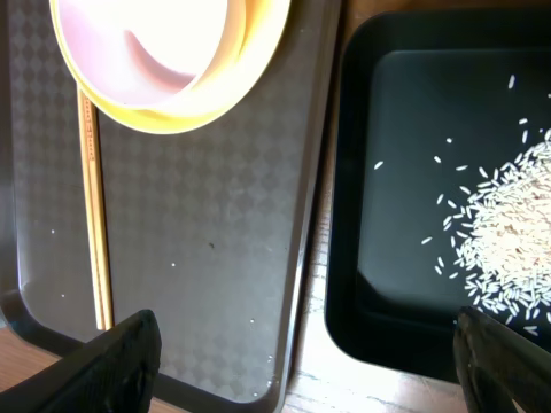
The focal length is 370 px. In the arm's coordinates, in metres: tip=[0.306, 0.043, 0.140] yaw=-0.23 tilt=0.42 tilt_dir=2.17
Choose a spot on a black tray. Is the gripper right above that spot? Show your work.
Black tray: pixel (432, 62)
Going straight down, the gripper lands at: (375, 226)
Gap right in the picture ≈ 0.030 m
Gap up in the picture ≈ 0.097 m
Picture right, in the arm's axes = (cos(yaw), sin(yaw)) = (cos(-0.23), sin(-0.23)) = (0.974, -0.228)
Picture up, in the arm's axes = (-sin(yaw), cos(yaw)) = (0.228, 0.974)
Move = gap right · picture right + gap up · picture up = 0.030 · (0.974, -0.228) + 0.097 · (0.228, 0.974) = (0.051, 0.088) m
Target = tip + move = (0.306, 0.043) + (0.051, 0.088) = (0.357, 0.131) m
Length of the move = √(0.051² + 0.088²) = 0.102 m
Lined up (within 0.02 m)? 0.102 ≥ 0.02, so no
